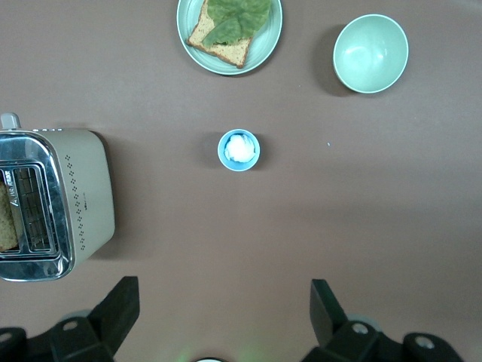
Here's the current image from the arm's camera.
> Distance of the duller grey-blue cup at (239, 149) from the gripper fingertips?
That's about 0.449 m.
